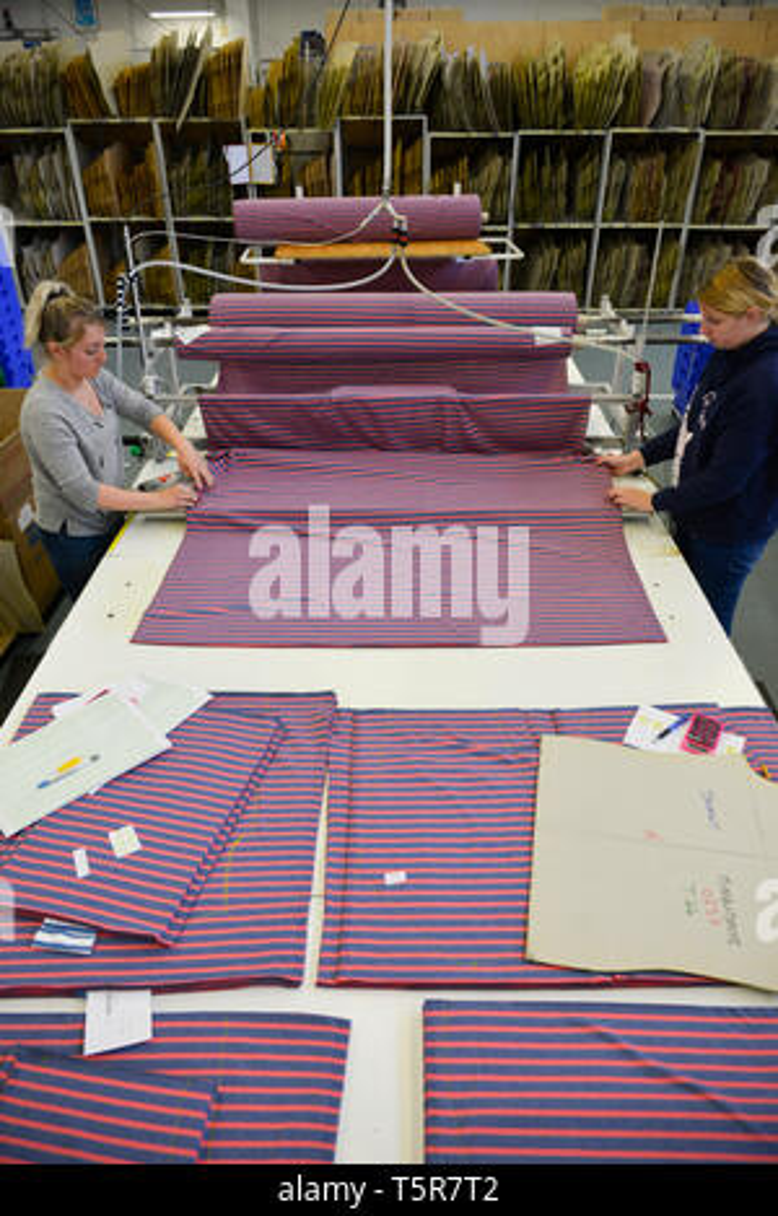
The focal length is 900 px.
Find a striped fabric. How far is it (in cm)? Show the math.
Location: (382, 517)
Endpoints: (175, 558), (626, 548)
Size in pixels = √((626 − 175)² + (558 − 548)²) = 451 px
Physical size ≈ 158.0 cm
Depth = focal length × physical size / size in pixels = 900 × 158.0 / 451 = 315.3 cm
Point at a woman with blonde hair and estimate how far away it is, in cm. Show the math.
Location: (86, 436)
Endpoints: (60, 283), (81, 589)
Size in pixels = √((81 − 60)² + (589 − 283)²) = 307 px
Physical size ≈ 102.5 cm
Depth = focal length × physical size / size in pixels = 900 × 102.5 / 307 = 300.5 cm
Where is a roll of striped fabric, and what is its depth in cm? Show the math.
Location: (398, 418)
Endpoints: (200, 413), (584, 423)
Size in pixels = √((584 − 200)² + (423 − 413)²) = 384 px
Physical size ≈ 150.0 cm
Depth = focal length × physical size / size in pixels = 900 × 150.0 / 384 = 351.6 cm
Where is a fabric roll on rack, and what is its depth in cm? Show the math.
Location: (356, 219)
Endpoints: (234, 221), (481, 216)
Size in pixels = √((481 − 234)² + (221 − 216)²) = 247 px
Physical size ≈ 130.0 cm
Depth = focal length × physical size / size in pixels = 900 × 130.0 / 247 = 473.7 cm
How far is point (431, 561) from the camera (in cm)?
305.1
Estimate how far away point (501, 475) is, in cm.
346.0
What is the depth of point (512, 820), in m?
2.198
